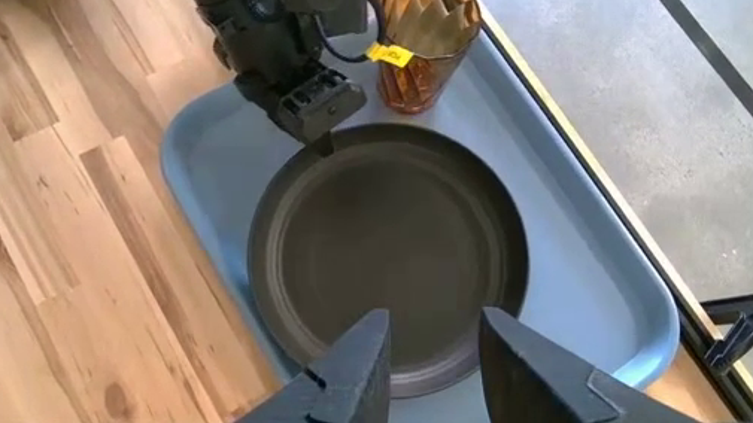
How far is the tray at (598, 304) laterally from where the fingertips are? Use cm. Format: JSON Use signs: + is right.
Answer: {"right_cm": 19.1}
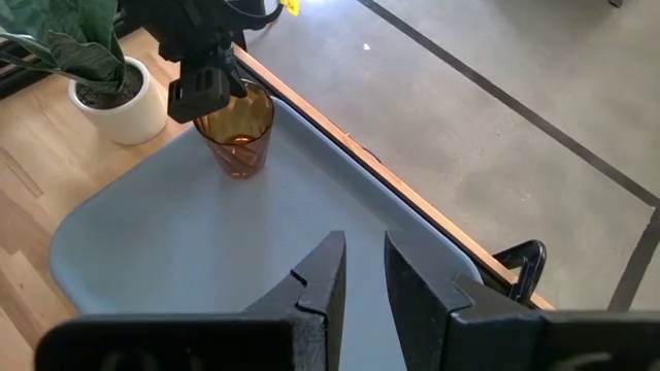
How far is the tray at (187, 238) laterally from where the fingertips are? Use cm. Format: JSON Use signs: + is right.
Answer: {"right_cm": -20.1}
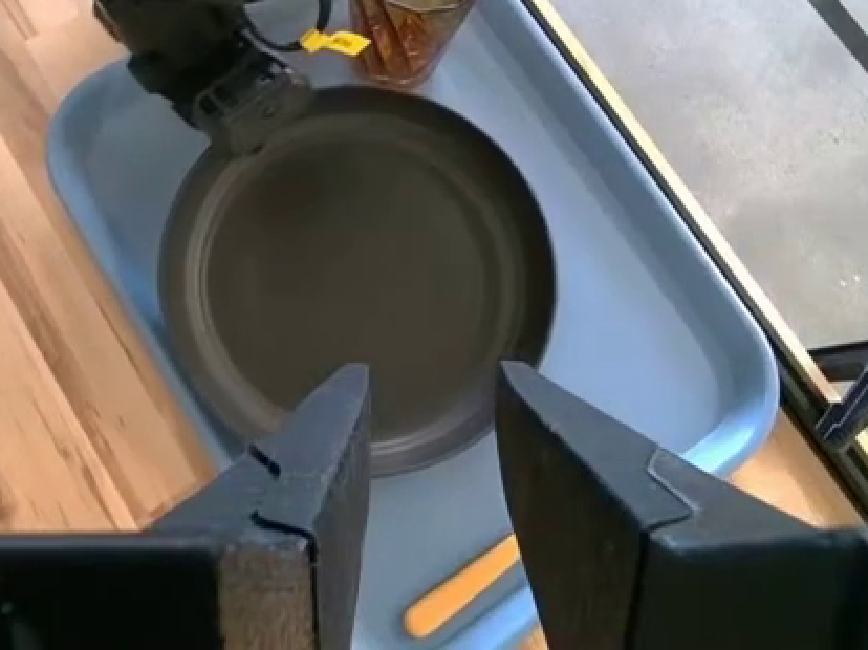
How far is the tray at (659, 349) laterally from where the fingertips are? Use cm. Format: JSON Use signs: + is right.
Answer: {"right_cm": 18.8}
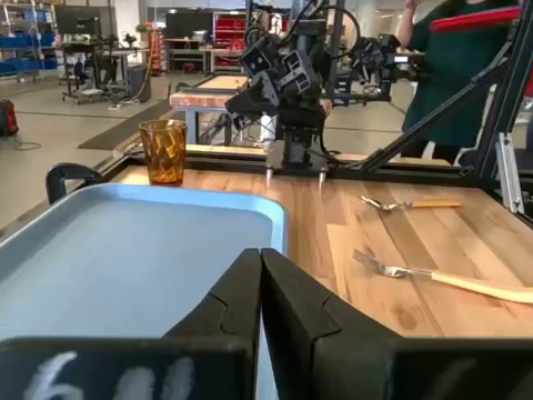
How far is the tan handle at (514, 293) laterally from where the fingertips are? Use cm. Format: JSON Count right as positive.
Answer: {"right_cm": 30.4}
